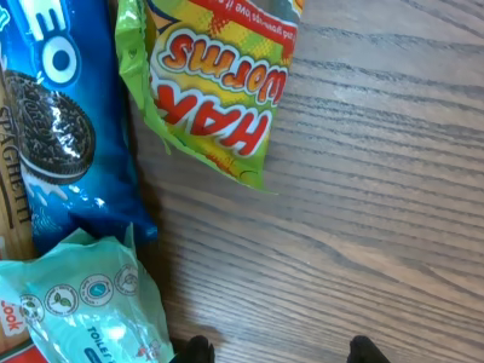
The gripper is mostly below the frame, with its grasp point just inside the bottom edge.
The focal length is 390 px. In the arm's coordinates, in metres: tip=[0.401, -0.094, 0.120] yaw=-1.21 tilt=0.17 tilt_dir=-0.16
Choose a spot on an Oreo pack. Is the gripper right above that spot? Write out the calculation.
Oreo pack: at (57, 121)
Where the gripper would land: (254, 209)
Offset right in the picture: about -0.081 m
Offset up in the picture: about 0.049 m
Picture right, in the arm's axes = (cos(yaw), sin(yaw)) = (cos(-1.21), sin(-1.21)) = (0.353, -0.936)
Picture up, in the arm's axes = (-sin(yaw), cos(yaw)) = (0.936, 0.353)
Move = offset right * picture right + offset up * picture up = -0.081 * (0.353, -0.936) + 0.049 * (0.936, 0.353) = (0.017, 0.093) m
New position = tip + move = (0.401, -0.094) + (0.017, 0.093) = (0.418, -0.001) m
Length of the move = sqrt(0.017^2 + 0.093^2) = 0.095 m
Lined up (within 0.02 m)? 0.095 >= 0.02, so no
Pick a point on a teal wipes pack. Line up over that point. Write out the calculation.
Teal wipes pack: at (86, 316)
Where the gripper would land: (254, 209)
Offset right in the picture: about -0.076 m
Offset up in the picture: about -0.035 m
Picture right, in the arm's axes = (cos(yaw), sin(yaw)) = (cos(-1.21), sin(-1.21)) = (0.353, -0.936)
Picture up, in the arm's axes = (-sin(yaw), cos(yaw)) = (0.936, 0.353)
Move = offset right * picture right + offset up * picture up = -0.076 * (0.353, -0.936) + (-0.035) * (0.936, 0.353) = (-0.060, 0.059) m
New position = tip + move = (0.401, -0.094) + (-0.060, 0.059) = (0.341, -0.035) m
Length of the move = sqrt((-0.060)^2 + 0.059^2) = 0.084 m
Lined up to begin with (within 0.02 m)? 0.084 >= 0.02, so no
